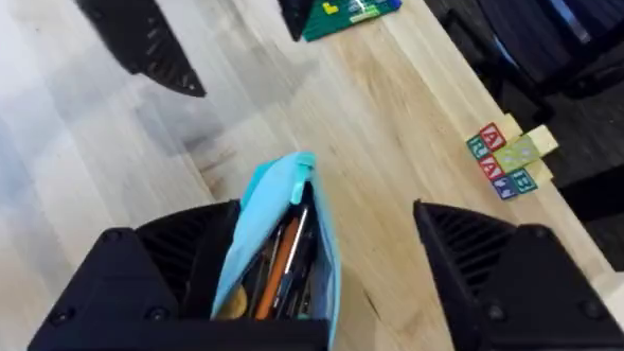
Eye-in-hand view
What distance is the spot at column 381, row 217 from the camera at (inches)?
17.4 in
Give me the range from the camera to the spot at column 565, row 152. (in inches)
66.3 in
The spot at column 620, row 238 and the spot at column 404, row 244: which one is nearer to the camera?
the spot at column 404, row 244
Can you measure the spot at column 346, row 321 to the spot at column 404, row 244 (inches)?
4.3 in
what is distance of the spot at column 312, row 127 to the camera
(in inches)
18.0 in
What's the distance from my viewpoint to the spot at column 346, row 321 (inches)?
15.5 in
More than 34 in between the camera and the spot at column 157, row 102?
no
